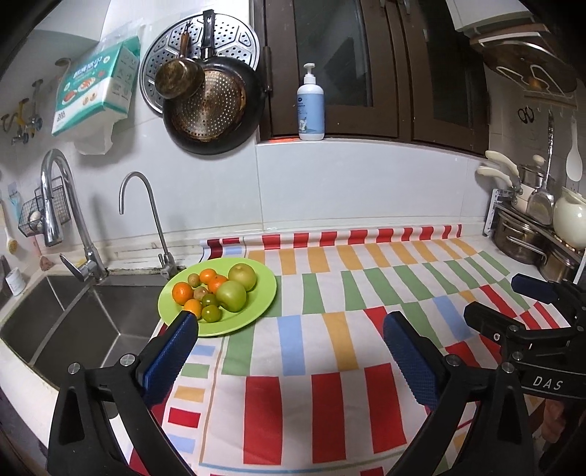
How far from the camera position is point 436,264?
0.44m

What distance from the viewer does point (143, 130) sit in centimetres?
40.2

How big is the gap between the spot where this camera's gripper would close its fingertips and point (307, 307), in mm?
239

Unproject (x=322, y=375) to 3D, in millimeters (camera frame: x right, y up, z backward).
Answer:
(40, -156, -247)

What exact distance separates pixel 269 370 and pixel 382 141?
1.837 ft

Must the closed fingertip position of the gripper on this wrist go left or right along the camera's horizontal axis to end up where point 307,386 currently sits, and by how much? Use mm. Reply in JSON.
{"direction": "right", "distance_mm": 21}

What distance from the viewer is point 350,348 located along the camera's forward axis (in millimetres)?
280

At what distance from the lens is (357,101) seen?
18.39 inches

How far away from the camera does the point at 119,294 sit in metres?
0.43

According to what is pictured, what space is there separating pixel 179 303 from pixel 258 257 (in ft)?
0.71

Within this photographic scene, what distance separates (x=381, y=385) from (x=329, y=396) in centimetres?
6.5

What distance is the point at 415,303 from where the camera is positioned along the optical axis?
0.34m

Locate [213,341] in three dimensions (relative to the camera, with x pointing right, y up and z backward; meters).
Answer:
(-0.113, -0.137, -0.300)

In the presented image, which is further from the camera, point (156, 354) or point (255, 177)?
point (255, 177)

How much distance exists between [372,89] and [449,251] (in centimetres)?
46.7

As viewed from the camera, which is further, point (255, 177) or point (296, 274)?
point (255, 177)

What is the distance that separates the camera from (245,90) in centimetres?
35.1

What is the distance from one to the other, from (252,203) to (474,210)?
68.2 cm

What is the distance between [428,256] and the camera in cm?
47.3

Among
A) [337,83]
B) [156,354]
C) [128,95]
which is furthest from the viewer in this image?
[337,83]

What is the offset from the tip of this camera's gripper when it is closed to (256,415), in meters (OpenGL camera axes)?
(-0.038, -0.151, -0.069)

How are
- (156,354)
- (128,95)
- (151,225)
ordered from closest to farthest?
(156,354), (128,95), (151,225)

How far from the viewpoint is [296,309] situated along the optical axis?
0.36m

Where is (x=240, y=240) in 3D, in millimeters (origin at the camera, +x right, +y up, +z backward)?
(-117, 22, -521)

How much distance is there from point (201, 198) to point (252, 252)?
0.588 feet

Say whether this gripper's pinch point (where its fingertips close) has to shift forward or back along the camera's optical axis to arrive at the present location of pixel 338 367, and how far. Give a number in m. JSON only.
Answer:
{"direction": "forward", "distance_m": 0.123}

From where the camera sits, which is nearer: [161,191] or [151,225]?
[161,191]
